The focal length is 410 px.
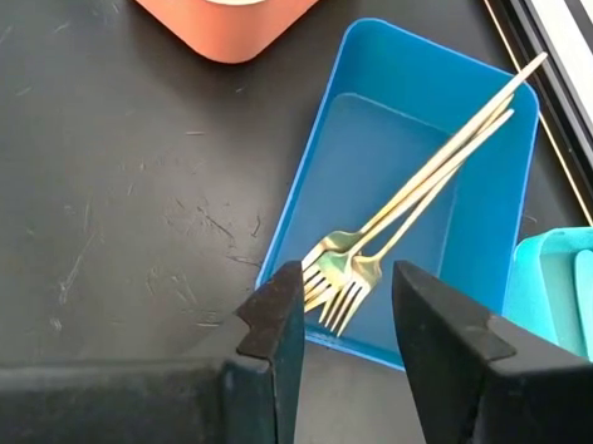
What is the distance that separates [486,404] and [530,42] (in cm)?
35.4

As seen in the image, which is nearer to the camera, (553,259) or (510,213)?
(510,213)

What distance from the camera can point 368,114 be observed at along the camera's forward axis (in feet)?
0.992

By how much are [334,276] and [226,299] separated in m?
0.069

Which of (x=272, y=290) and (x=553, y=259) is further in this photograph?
(x=553, y=259)

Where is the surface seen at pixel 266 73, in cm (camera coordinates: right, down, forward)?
(-2.1, -10.8, 29.8)

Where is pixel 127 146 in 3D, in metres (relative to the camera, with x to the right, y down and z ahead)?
(-0.110, -0.050, 0.268)

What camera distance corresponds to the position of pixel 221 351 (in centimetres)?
6.2

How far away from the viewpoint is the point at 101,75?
27.7cm

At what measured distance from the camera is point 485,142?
0.283 metres

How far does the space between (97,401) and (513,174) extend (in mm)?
257

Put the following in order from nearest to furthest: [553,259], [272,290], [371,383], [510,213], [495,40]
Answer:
[272,290], [510,213], [371,383], [553,259], [495,40]

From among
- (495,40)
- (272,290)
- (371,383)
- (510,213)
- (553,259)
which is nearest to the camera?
(272,290)

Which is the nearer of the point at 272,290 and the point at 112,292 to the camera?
the point at 272,290

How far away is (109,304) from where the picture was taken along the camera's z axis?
0.802 feet

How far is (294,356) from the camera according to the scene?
0.272ft

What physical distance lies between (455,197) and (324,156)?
0.329 ft

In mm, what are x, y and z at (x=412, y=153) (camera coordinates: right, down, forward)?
(86, -50, 300)

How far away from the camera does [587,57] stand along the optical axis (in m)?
1.470

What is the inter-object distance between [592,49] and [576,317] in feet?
5.450

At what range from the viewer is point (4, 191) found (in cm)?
25.0

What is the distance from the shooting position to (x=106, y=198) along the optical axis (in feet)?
0.846
